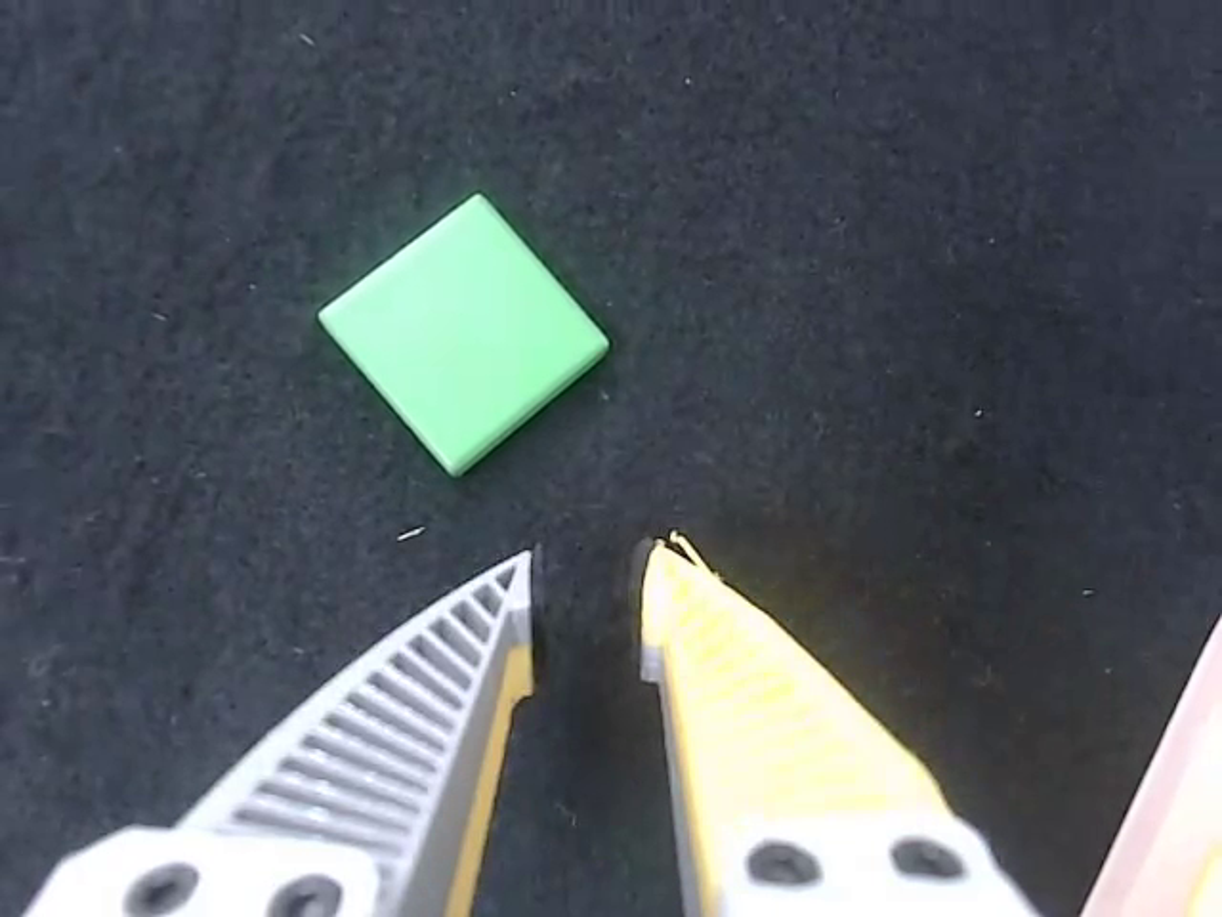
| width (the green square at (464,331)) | 3.3 centimetres |
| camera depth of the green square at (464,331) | 14.0 centimetres |
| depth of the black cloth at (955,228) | 15.9 centimetres |
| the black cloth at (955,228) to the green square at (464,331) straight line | 9.1 centimetres |
